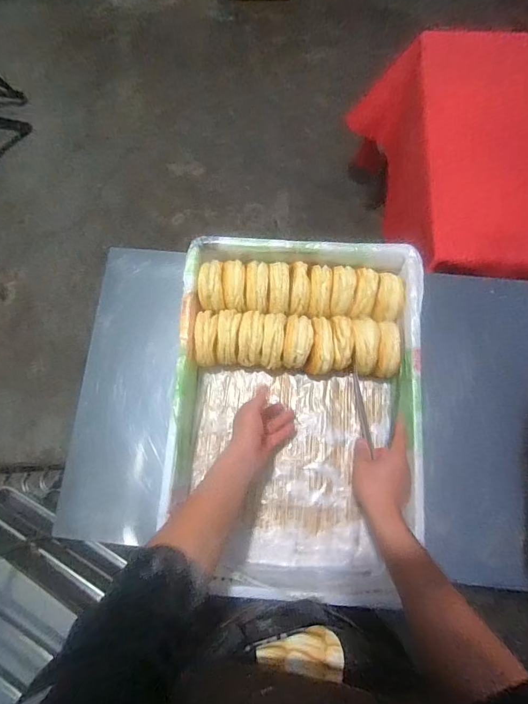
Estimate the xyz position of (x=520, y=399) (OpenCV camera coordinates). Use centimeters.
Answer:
(51.3, 9.7, 78.1)

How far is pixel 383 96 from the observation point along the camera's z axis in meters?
1.291

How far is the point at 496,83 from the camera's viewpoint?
43.22 inches

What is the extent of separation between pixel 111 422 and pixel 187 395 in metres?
0.197

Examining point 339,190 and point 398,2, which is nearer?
point 339,190

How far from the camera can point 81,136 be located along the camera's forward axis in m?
1.946

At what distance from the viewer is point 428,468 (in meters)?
0.736

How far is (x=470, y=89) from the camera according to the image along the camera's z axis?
3.569 ft

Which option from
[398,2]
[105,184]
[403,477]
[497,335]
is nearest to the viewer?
[403,477]

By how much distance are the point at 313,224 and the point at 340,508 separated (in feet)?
4.800

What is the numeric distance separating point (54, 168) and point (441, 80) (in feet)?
5.587

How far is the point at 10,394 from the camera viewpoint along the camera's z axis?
5.384ft

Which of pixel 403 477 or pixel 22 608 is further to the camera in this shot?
pixel 22 608

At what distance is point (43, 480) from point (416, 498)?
1204 mm

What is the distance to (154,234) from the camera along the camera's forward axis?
1838 millimetres

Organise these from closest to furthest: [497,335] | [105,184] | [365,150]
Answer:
1. [497,335]
2. [365,150]
3. [105,184]

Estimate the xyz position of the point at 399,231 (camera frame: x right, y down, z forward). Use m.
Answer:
(0.415, -0.368, 1.212)

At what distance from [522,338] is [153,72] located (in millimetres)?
2183

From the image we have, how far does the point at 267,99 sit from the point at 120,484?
2001 mm

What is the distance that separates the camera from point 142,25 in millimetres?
2114

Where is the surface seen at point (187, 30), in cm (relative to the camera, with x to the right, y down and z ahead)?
(-40.4, -168.3, 211.0)

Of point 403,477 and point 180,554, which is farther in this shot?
point 403,477

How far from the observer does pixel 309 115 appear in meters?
1.894
